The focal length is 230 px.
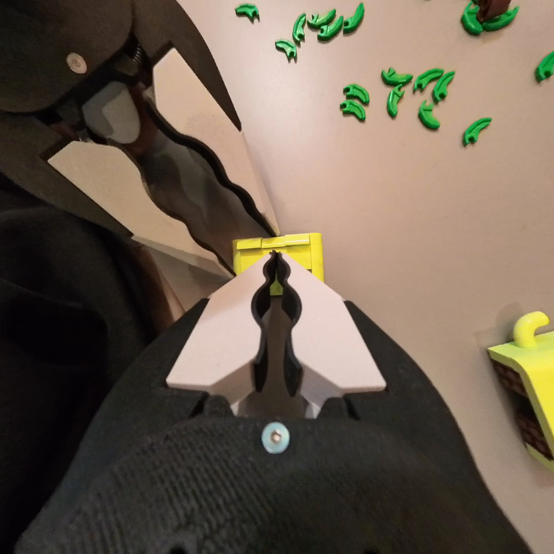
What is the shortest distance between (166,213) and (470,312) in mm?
187

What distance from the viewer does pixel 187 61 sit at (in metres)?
0.103

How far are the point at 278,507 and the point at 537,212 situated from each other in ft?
0.652

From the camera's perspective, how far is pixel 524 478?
5.48 inches

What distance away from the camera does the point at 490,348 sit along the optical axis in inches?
5.52

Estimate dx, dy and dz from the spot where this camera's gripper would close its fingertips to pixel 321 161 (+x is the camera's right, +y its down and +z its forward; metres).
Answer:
(0.031, -0.066, 0.008)

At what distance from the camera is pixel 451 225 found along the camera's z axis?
14.6 centimetres

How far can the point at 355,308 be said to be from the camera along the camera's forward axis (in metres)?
0.092

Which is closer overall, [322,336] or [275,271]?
[322,336]

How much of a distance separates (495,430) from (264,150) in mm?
234

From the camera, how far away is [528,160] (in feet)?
0.455

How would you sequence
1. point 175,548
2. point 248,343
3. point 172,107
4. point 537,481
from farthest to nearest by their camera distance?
1. point 537,481
2. point 172,107
3. point 248,343
4. point 175,548

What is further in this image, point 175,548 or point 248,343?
point 248,343

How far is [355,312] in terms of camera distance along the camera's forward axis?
0.294 ft

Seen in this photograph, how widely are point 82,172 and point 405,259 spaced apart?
0.177m

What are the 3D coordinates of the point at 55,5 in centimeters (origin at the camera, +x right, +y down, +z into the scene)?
(-7.6, -9.3, 7.9)

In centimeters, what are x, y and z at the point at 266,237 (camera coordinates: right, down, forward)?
(-0.7, -2.8, 16.7)

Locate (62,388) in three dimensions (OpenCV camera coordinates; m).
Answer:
(-0.135, 0.070, 0.146)

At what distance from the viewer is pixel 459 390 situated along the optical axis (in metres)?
0.146

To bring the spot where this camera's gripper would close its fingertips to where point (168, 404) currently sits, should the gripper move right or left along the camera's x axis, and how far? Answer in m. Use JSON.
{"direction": "left", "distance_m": 0.028}

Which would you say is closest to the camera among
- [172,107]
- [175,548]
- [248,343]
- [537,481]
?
[175,548]

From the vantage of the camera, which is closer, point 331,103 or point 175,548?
point 175,548

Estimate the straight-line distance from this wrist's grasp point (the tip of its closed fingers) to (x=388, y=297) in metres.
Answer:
0.078

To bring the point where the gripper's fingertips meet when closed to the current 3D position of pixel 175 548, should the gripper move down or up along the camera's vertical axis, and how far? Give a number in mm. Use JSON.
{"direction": "down", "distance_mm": 57}

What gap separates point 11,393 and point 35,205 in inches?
5.31

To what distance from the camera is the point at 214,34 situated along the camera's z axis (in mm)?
174

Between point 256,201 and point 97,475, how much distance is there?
0.410ft
